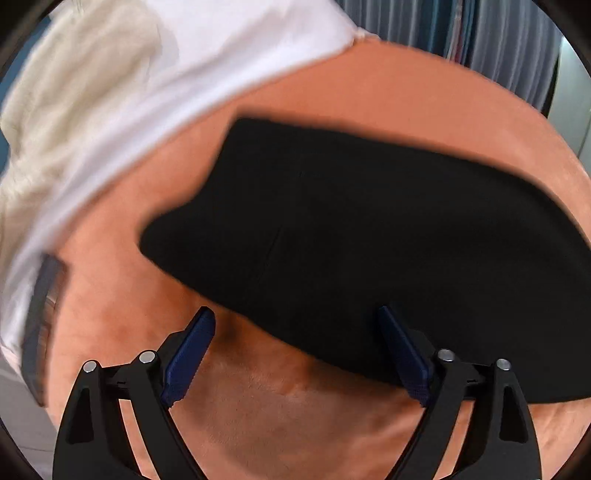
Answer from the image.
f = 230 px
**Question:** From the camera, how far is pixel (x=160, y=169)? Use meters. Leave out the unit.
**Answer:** 0.226

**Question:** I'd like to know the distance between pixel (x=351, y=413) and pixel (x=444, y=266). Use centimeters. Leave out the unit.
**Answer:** 10.8

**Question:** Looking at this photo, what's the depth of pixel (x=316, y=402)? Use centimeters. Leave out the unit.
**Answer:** 10.6

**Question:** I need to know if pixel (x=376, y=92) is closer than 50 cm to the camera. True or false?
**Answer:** True

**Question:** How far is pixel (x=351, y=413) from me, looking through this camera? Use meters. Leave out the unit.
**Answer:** 0.100

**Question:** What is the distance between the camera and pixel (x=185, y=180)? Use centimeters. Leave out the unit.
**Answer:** 21.3

